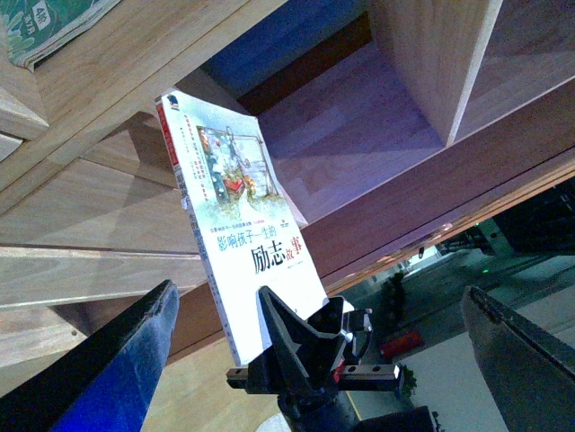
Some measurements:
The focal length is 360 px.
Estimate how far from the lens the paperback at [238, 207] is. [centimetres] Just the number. 29.4
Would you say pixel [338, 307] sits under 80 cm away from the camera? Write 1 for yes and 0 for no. 1
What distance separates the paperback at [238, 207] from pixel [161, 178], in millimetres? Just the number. 94
